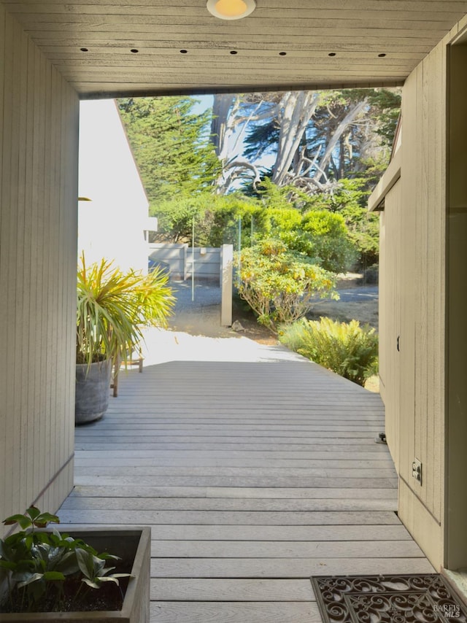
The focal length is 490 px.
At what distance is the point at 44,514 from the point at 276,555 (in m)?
1.23

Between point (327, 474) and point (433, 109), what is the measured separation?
7.08 ft

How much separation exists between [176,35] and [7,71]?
2.34 feet

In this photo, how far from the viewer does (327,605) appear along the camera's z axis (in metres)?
1.83

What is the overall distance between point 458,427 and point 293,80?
6.39 feet

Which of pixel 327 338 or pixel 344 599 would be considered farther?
pixel 327 338

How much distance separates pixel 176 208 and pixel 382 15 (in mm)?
10980

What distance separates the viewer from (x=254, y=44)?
221 centimetres

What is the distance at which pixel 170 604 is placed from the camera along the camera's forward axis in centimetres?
182

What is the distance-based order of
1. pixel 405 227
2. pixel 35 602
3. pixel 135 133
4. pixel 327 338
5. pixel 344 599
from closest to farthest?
pixel 35 602 → pixel 344 599 → pixel 405 227 → pixel 327 338 → pixel 135 133

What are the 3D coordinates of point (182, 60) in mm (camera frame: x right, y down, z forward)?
(-247, -1220, 2385)

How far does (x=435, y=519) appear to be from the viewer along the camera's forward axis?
2.08 metres

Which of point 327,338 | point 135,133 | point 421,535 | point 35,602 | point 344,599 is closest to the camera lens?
point 35,602

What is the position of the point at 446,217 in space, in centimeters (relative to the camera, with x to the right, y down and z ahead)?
(88, -39, 202)

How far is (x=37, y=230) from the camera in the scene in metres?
2.26

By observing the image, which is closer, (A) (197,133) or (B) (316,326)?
(B) (316,326)

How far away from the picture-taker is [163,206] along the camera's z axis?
12.7 m

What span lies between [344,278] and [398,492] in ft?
34.4

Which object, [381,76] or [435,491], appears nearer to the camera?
[435,491]

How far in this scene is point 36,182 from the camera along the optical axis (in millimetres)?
2230

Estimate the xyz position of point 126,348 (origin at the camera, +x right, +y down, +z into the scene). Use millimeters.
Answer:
(-915, 316, 4195)

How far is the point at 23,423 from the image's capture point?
2.11m

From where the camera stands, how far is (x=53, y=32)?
6.81ft
